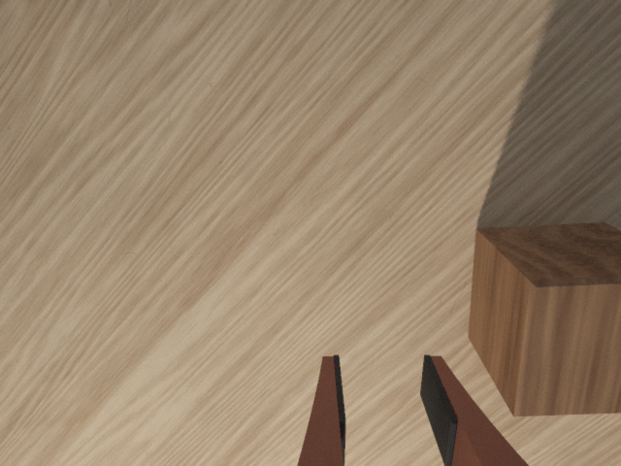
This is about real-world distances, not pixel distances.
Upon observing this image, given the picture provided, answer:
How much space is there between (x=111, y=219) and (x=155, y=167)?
0.100 ft

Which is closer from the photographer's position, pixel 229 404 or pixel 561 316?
pixel 561 316

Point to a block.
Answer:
(549,316)

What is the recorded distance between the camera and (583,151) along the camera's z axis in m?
0.17

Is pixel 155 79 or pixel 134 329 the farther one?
pixel 134 329

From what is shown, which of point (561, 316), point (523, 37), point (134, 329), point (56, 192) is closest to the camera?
point (561, 316)

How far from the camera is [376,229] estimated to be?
0.598ft

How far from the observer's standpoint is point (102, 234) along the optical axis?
185mm

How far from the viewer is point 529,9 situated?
0.15 m

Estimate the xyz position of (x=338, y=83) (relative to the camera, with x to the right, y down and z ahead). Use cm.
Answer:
(1.0, -5.5, 16.3)

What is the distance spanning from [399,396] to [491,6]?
16.8cm

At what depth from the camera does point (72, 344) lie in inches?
8.00

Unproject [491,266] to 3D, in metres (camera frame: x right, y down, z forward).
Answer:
(0.068, 0.013, 0.165)

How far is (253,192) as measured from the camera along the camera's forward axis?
0.583 feet

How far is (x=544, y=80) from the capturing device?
162 millimetres

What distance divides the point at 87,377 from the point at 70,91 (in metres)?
0.13

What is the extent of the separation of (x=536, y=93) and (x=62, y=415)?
25.5cm

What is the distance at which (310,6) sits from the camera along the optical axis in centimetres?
15.5
